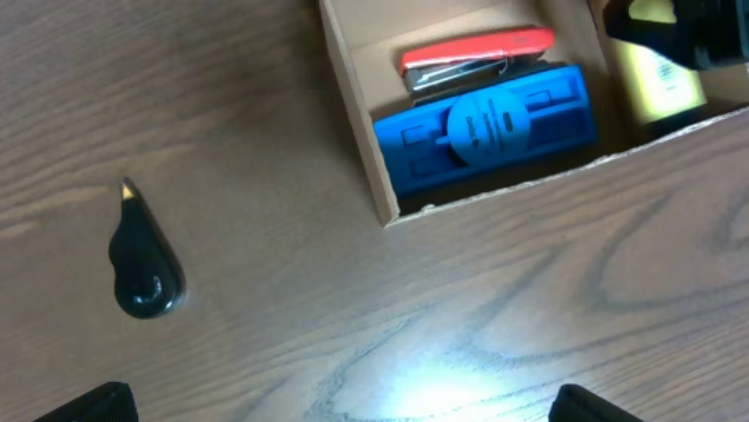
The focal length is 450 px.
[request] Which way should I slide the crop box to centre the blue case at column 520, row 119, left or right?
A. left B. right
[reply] B
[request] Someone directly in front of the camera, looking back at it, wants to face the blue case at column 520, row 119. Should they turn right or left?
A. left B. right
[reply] A
